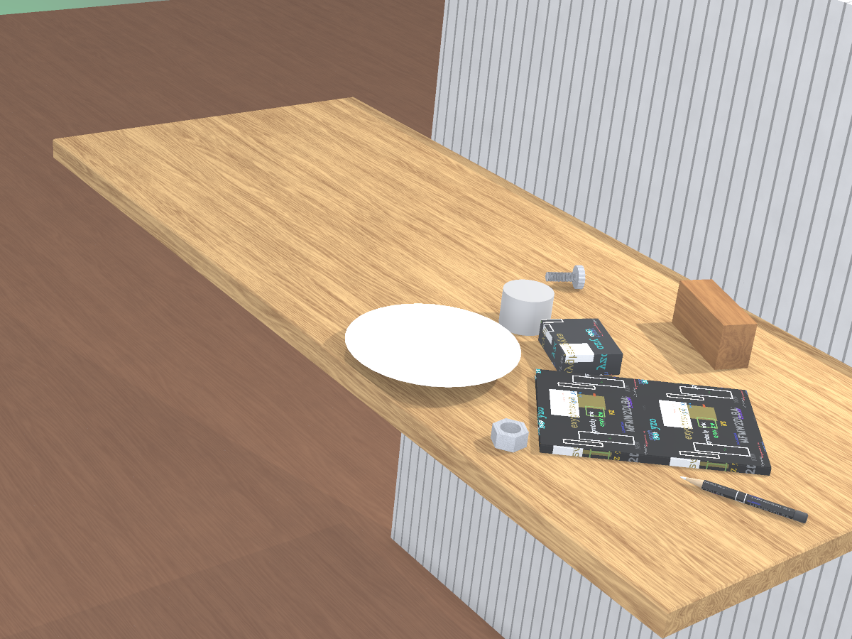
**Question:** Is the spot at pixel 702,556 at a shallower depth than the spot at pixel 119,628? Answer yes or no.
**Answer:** yes

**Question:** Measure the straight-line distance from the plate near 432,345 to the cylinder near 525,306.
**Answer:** 0.12 m

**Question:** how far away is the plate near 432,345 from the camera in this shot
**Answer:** 1.60 m

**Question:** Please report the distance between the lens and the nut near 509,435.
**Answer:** 1.42 m

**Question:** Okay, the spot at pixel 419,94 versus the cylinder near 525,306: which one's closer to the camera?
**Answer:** the cylinder near 525,306

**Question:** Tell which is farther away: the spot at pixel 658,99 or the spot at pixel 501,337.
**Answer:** the spot at pixel 658,99

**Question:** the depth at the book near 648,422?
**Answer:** 1.48 m

